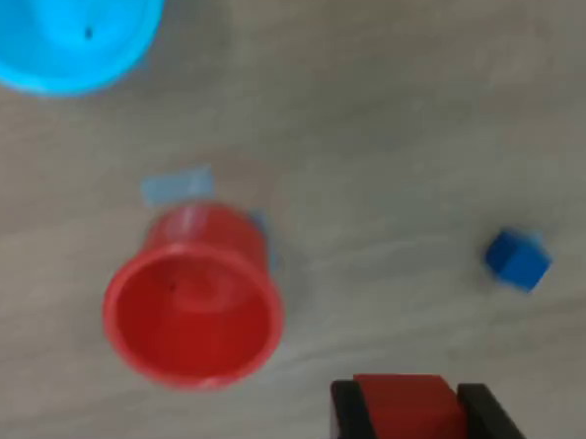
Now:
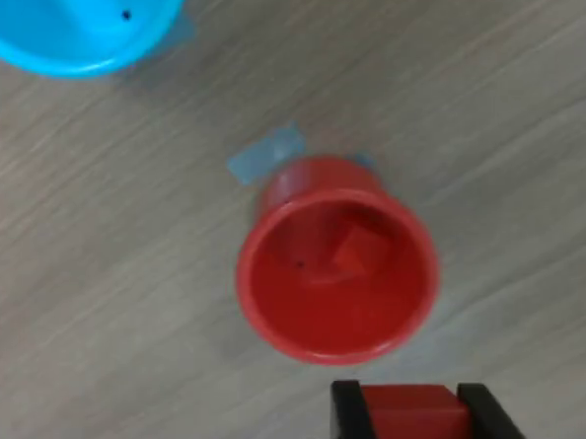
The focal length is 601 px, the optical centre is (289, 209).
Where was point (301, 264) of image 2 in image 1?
[174, 288]
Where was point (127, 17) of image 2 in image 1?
[89, 35]
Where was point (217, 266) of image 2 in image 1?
[99, 266]
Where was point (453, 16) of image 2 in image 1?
[366, 132]
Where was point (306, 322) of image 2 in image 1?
[159, 343]
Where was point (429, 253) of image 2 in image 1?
[276, 323]
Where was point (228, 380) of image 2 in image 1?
[75, 366]
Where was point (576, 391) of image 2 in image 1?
out of view
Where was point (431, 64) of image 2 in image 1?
[337, 163]
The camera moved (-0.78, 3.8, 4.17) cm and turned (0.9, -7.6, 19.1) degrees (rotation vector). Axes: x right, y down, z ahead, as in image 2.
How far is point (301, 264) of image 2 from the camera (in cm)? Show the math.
Same point in image 1: (174, 288)
Lens distortion: small
Without the rotation = (174, 288) rotated by (-0.9, 7.6, -19.1) degrees = (287, 316)
Disparity in y = 316 − 264 = 52 px
Pixels from centre = 316 − 209 = 107 px
Depth = (focal length × move down − pixels from centre × move ahead) ÷ disparity = (601 × 3.8 − 107 × 4.17) ÷ 52 = (2283.8 − 446.19) ÷ 52 = 1837.61 ÷ 52 = 35.3 cm
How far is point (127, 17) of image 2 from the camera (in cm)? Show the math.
Same point in image 1: (89, 35)
Lens distortion: small
Without the rotation = (89, 35) rotated by (-0.9, 7.6, -19.1) degrees = (132, 110)
Disparity in y = 110 − 17 = 93 px
Pixels from centre = 110 − 209 = -99 px
Depth = (focal length × move down − pixels from centre × move ahead) ÷ disparity = (601 × 3.8 − (-99) × 4.17) ÷ 93 = (2283.8 − (-412.83)) ÷ 93 = 2696.63 ÷ 93 = 29.0 cm
